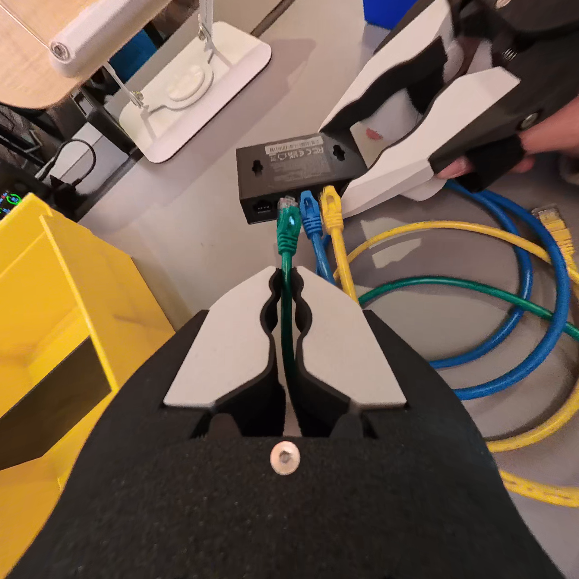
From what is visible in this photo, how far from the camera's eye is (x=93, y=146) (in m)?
0.397

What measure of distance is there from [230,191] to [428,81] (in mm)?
208

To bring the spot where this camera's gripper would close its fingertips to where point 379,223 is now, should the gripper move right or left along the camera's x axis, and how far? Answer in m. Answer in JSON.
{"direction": "right", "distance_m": 0.084}

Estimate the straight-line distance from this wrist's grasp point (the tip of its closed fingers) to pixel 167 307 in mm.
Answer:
185

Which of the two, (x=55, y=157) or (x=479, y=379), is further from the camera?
(x=55, y=157)

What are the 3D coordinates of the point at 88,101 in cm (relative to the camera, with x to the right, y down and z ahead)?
(-26.6, -24.9, 32.2)

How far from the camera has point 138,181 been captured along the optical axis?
0.340 meters

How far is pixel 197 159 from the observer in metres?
0.317

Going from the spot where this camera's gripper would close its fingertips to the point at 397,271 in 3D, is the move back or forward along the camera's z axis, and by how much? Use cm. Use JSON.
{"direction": "forward", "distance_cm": 6.5}

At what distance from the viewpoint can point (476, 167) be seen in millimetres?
133

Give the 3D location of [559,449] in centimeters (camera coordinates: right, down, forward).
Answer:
(16.7, 9.9, 15.1)

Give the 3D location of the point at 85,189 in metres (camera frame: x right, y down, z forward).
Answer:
(-0.311, -0.153, 0.371)

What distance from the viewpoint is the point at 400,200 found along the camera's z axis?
0.223m

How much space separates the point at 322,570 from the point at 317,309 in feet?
0.223

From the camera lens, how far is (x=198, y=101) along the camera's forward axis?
34.1 cm

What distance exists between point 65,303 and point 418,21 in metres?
0.411

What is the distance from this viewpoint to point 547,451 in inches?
5.97

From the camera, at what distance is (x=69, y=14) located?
0.204 m

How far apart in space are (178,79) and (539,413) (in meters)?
0.543

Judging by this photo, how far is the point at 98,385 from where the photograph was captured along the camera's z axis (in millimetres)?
228

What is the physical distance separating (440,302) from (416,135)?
12.3 centimetres

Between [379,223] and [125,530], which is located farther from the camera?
[379,223]

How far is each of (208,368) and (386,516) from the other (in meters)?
0.053

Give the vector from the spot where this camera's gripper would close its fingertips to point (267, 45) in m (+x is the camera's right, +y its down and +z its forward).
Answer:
(-0.029, -0.323, 0.188)

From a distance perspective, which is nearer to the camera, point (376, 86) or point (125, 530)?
point (125, 530)

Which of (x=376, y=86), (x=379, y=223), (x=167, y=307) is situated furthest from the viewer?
(x=167, y=307)

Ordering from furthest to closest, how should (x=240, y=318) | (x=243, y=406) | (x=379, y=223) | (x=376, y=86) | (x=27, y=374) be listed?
1. (x=27, y=374)
2. (x=379, y=223)
3. (x=376, y=86)
4. (x=240, y=318)
5. (x=243, y=406)
